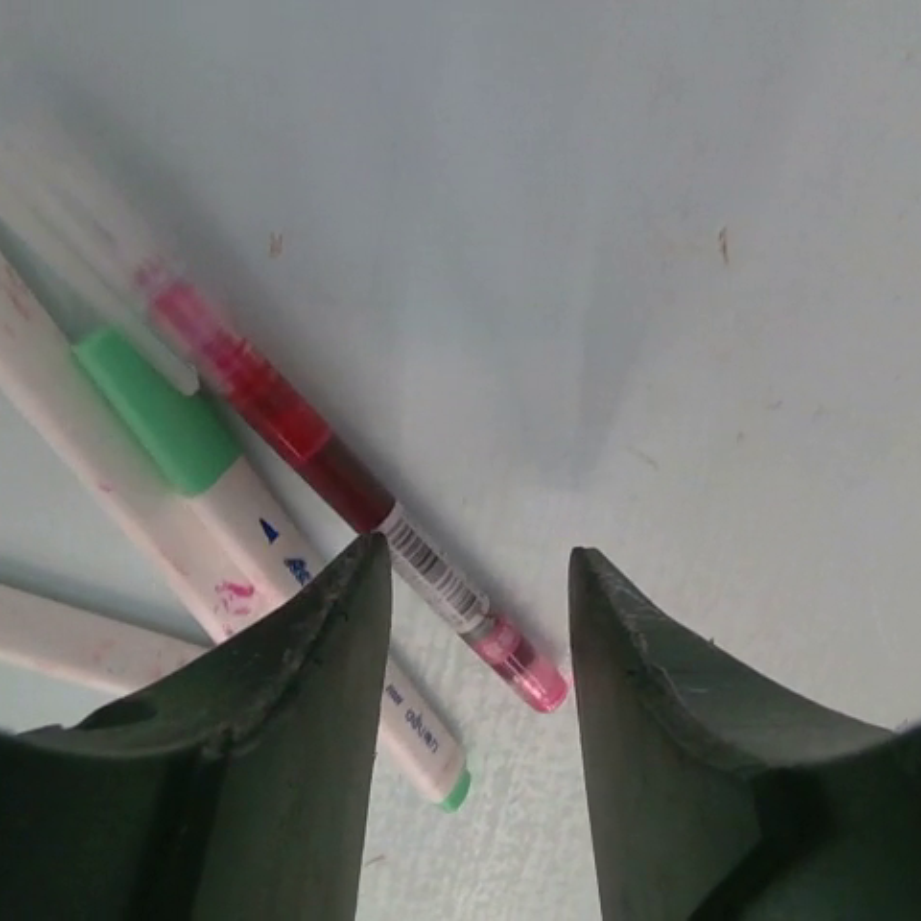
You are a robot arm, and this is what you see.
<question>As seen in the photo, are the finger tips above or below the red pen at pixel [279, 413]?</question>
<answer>Below.</answer>
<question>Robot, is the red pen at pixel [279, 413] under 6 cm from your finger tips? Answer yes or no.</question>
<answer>Yes.</answer>
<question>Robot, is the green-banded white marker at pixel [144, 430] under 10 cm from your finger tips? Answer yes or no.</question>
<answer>Yes.</answer>
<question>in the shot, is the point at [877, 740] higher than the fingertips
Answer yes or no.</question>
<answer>No.</answer>
